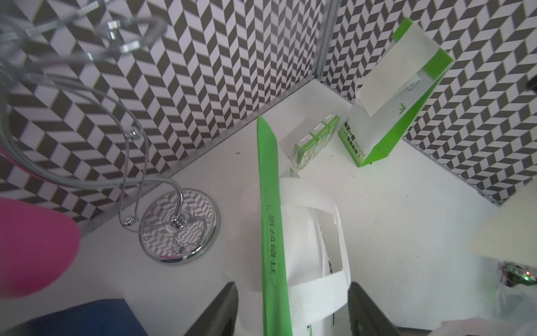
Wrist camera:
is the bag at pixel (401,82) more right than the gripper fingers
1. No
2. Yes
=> 2
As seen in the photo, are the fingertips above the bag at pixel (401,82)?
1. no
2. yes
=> 1
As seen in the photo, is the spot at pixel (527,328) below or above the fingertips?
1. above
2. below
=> 2
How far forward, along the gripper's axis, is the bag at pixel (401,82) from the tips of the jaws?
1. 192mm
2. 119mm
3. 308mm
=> 3
